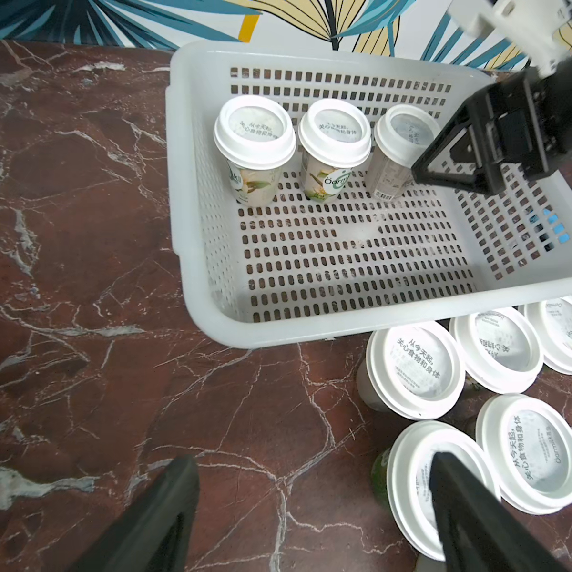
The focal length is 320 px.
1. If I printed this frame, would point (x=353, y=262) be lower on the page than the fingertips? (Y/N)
N
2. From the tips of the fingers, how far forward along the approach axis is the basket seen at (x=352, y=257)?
25.5 centimeters
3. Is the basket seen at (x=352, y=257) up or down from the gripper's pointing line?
down
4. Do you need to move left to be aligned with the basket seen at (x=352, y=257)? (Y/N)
N
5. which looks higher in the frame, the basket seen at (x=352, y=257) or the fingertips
the basket seen at (x=352, y=257)
